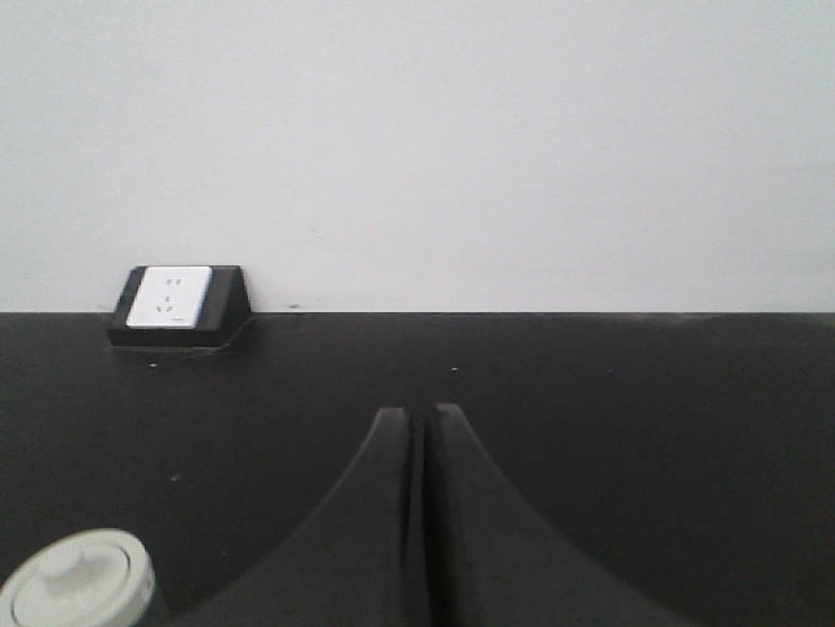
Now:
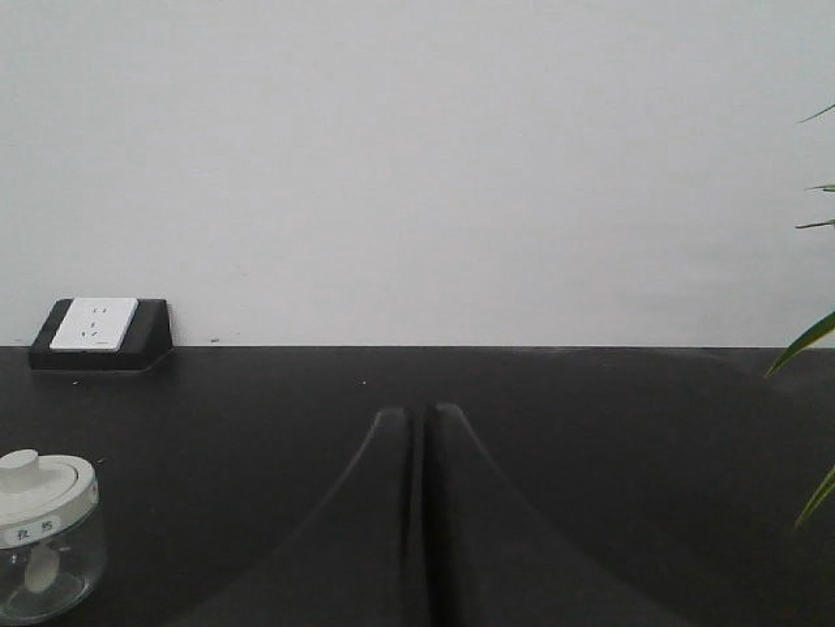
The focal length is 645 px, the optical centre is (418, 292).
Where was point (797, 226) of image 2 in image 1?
out of view
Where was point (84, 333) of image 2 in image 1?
[159, 309]
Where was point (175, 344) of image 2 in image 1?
[254, 310]
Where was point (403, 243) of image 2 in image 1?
[497, 199]
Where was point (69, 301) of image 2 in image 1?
[143, 269]
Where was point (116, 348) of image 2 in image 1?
[192, 325]
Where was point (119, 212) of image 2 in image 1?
[182, 174]
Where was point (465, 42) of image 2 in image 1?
out of view
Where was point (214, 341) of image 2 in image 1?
[294, 307]
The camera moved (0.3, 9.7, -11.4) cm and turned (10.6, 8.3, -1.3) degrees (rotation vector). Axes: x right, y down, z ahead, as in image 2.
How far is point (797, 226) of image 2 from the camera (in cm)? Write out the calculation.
Match in image 1: out of view, so can't triangulate
Depth ≈ 85.2 cm
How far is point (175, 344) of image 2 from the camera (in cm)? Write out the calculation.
Match in image 1: (254, 310)
Lens distortion: small
With the camera's turn undone = (254, 310) rotated by (-10.6, -8.3, 1.3) degrees = (143, 430)
Parallax in y = 430 - 344 = 86 px
Pixels from centre = 430 - 292 = 138 px
Depth = (focal length · move down - pixels from centre · move ahead) / parallax = (645 · 9.7 - 138 · (-11.4)) / 86 = (6256.5 - (-1573.2)) / 86 = 7829.7 / 86 = 91.0 cm
